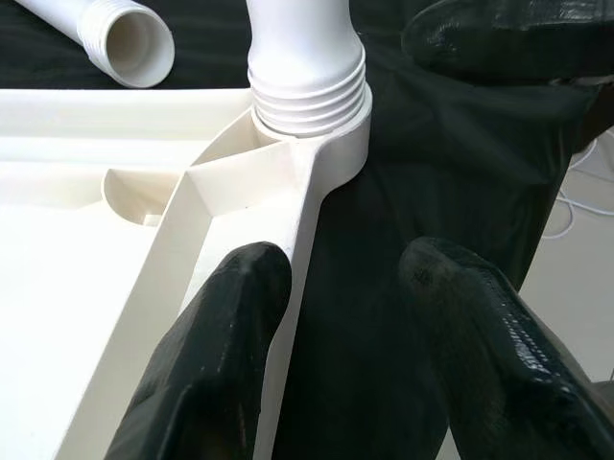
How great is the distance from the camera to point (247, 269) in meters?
0.080

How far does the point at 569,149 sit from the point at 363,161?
9.4 cm

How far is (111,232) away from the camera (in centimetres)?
18.2

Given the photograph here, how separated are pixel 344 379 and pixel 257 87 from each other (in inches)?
4.57

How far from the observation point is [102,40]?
19.9 centimetres

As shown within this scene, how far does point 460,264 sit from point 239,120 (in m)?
0.131

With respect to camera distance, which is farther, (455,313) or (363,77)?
(363,77)

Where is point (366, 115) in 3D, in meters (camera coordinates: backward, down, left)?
(-0.166, -0.047, -0.024)

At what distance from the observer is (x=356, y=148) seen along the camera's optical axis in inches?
6.78

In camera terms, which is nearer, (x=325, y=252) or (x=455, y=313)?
(x=455, y=313)

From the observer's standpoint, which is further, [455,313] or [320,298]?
[320,298]

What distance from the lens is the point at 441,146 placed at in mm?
185

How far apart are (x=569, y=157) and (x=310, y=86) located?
122mm

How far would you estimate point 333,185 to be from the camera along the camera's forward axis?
0.178 metres

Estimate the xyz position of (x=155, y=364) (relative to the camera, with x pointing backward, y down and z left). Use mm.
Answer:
(-61, 23, 25)

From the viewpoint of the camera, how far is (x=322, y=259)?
0.161 metres

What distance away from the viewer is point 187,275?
0.160 m

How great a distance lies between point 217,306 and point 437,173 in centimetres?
13.7

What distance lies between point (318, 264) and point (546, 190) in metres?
0.104

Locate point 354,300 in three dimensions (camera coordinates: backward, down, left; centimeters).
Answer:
(-14.7, 2.9, -1.6)

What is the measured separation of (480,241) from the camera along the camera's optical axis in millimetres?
158
